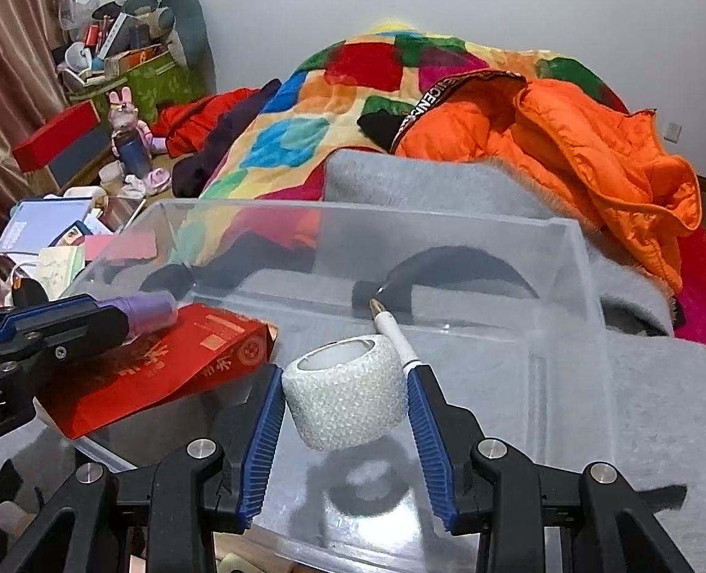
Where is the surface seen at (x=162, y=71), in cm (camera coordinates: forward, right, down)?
(132.2, -82.6, -94.1)

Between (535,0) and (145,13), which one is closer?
(535,0)

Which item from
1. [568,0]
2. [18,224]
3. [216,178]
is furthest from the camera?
[568,0]

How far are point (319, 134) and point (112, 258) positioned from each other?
45.5 cm

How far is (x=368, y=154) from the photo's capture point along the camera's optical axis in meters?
0.34

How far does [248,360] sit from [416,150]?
311mm

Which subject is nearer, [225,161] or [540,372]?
[540,372]

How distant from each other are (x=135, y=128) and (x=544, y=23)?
1.52m

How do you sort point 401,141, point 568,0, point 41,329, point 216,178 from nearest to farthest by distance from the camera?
1. point 41,329
2. point 401,141
3. point 216,178
4. point 568,0

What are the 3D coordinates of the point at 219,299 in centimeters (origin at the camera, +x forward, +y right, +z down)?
(26.2, -9.5, 1.0)

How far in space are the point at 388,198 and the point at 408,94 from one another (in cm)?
43.6

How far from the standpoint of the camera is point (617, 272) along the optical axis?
0.29 m

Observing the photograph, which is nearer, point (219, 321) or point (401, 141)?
point (219, 321)

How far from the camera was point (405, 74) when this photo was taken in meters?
0.65

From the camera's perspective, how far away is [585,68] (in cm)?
59.6

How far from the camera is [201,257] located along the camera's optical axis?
0.824 ft

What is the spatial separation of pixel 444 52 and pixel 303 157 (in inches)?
15.11

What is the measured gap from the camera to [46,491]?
14.6cm

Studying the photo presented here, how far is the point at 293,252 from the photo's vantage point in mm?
224

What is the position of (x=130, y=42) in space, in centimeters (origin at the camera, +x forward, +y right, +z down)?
(126.0, -100.8, -112.0)

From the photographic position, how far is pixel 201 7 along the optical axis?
1321mm

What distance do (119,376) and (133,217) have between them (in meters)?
0.82

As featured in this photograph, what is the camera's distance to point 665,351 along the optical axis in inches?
6.88
